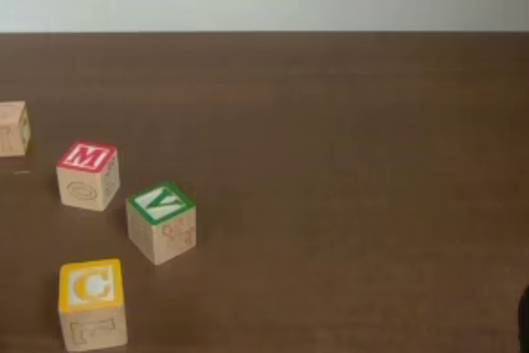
Width-wise, the wooden cube at pixel (94, 326) comes in at 30mm.
Width-wise, the block at pixel (90, 164) comes in at 38mm.
The actual distance between the block at pixel (90, 164) and the wooden cube at pixel (94, 326) is close to 113mm.
